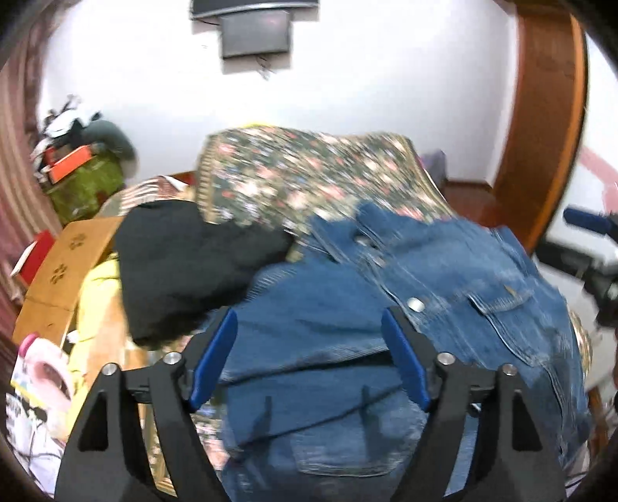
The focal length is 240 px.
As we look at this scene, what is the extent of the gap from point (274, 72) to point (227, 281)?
1.338 metres

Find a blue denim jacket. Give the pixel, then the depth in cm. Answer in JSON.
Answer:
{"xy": [348, 296], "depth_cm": 28.5}

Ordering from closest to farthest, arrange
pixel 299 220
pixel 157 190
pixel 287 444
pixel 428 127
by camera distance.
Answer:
1. pixel 287 444
2. pixel 299 220
3. pixel 157 190
4. pixel 428 127

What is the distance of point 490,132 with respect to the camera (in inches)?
57.19

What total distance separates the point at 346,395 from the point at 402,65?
171.5 centimetres

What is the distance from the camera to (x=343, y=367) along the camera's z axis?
8.09 inches

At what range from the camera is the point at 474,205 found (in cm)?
156.0

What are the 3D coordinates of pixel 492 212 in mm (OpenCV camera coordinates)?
(1502, -315, 1516)

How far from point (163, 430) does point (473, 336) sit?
26.1 centimetres

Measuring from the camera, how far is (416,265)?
0.314 m

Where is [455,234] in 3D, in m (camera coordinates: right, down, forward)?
(0.236, -0.026, 0.333)

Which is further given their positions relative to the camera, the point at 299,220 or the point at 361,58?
the point at 361,58

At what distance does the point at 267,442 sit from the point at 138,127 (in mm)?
1730

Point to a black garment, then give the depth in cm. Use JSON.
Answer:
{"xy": [185, 262], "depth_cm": 31.8}

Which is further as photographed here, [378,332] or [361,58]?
[361,58]

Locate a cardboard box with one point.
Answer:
[60, 278]

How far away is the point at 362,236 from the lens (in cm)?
34.8

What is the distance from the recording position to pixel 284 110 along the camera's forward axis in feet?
4.153

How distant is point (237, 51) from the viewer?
91.3 cm

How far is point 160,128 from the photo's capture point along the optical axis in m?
1.160
